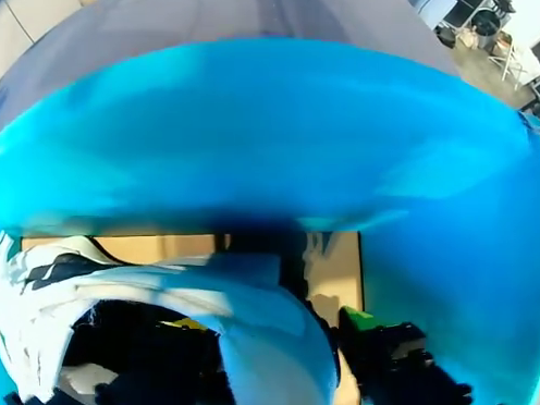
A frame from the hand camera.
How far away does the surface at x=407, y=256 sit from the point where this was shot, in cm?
9.6cm.
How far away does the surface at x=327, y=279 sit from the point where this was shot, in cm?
14.7cm.
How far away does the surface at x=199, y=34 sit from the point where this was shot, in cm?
21.1cm.
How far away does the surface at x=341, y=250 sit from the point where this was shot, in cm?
15.1cm.
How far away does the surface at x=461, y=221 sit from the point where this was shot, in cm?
6.1cm.
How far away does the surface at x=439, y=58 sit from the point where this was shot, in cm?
22.6cm.
